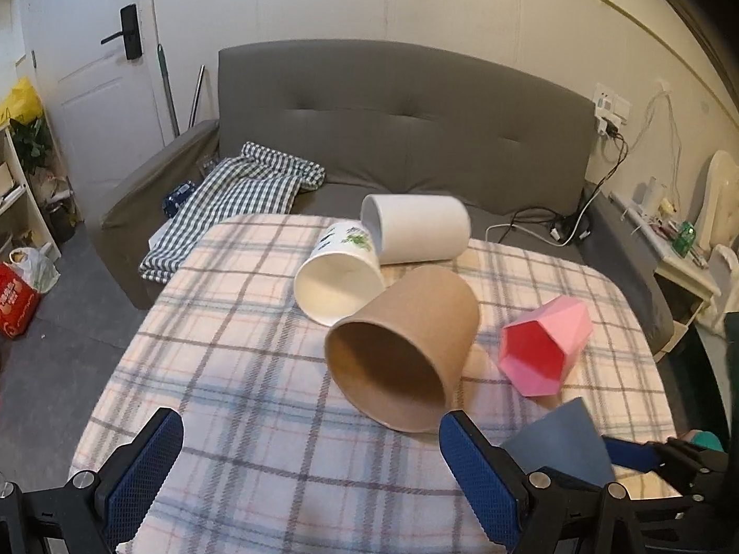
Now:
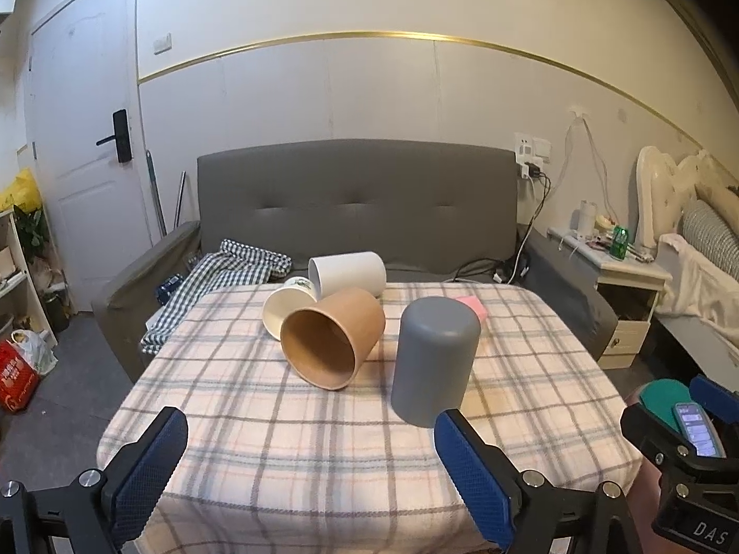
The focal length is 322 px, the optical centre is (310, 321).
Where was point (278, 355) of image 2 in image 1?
[314, 349]
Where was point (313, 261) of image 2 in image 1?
[373, 199]
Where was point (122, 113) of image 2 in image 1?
[131, 8]
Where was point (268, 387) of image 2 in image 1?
[297, 411]
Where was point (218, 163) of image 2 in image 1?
[244, 57]
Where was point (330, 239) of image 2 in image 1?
[373, 152]
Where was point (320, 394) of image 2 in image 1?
[374, 434]
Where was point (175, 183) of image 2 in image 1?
[192, 78]
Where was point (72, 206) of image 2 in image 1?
[76, 109]
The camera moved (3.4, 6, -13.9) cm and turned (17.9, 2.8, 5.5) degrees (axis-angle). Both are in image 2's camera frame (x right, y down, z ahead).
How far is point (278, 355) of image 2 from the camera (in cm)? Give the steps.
Same point in image 1: (314, 349)
Lens distortion: small
Corrected for the turn = (314, 349) rotated by (-17.9, -2.8, -5.5) degrees = (306, 457)
Shift in y = 457 - 355 = 102 px
Pixels from centre = 457 - 321 = 136 px
Depth = (focal length * move down - pixels from centre * move ahead) / shift = (322 * 6 - 136 * (-13.9)) / 102 = (1932 - (-1890.4)) / 102 = 3822.4 / 102 = 37.5 cm
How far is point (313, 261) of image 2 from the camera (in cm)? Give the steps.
Same point in image 1: (373, 199)
Lens distortion: too large to triangulate
Depth ≈ 45.0 cm
